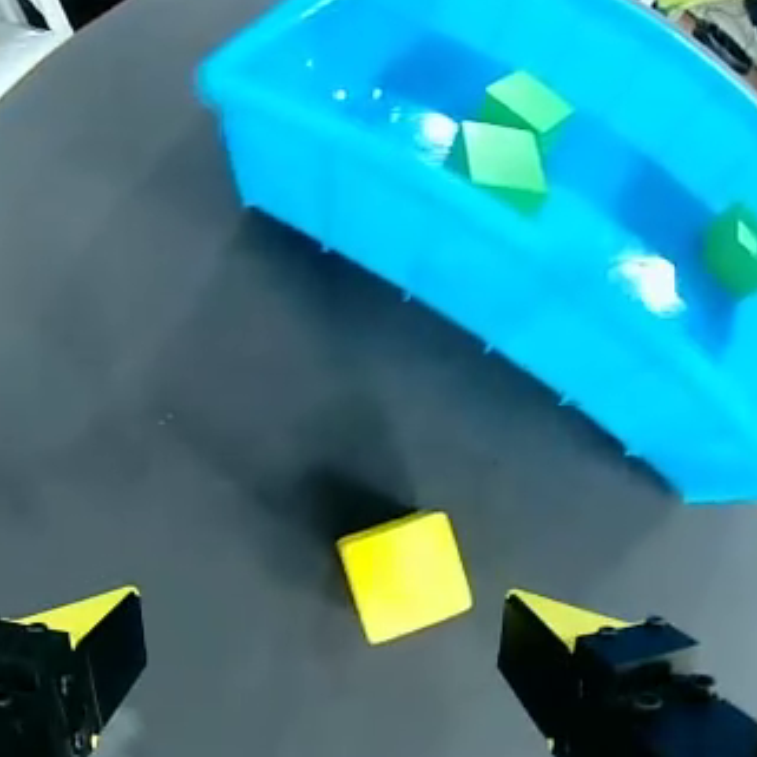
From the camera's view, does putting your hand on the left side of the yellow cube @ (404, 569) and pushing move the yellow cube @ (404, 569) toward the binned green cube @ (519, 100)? Yes
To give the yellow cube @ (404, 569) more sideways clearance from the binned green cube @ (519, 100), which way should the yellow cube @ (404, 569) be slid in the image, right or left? Left
